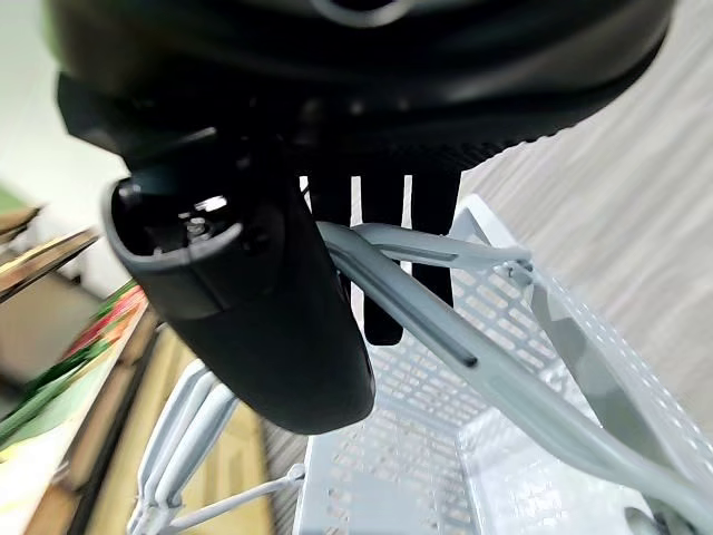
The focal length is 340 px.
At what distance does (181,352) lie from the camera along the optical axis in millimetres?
1460

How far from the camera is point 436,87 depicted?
0.05 meters

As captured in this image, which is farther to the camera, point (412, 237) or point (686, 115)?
point (686, 115)

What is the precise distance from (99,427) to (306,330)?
1019mm

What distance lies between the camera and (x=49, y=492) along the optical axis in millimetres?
599

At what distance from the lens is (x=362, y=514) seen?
0.907ft

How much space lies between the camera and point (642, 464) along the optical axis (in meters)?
0.09

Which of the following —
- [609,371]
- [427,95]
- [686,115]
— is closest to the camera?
[427,95]

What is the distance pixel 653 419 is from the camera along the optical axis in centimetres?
12.3

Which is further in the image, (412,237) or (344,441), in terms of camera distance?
(344,441)

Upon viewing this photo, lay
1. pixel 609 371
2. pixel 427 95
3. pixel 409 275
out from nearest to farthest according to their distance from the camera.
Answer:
pixel 427 95 → pixel 409 275 → pixel 609 371

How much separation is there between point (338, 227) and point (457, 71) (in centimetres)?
4.9

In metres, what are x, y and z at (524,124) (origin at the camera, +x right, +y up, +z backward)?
(0.031, 0.028, -0.061)

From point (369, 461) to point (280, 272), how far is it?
298mm

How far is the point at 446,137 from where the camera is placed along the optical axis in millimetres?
65

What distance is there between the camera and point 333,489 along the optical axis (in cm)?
27.6

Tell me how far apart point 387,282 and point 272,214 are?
0.127 ft

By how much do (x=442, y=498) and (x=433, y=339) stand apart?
0.31 metres

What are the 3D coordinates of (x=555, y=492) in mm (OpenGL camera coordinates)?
(169, -182, -283)

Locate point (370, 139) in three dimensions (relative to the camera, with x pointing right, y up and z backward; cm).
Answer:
(0.3, 2.6, -6.2)

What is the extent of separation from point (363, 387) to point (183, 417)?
0.09m

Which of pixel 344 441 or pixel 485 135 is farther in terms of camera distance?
pixel 344 441

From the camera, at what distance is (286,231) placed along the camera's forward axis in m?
0.06
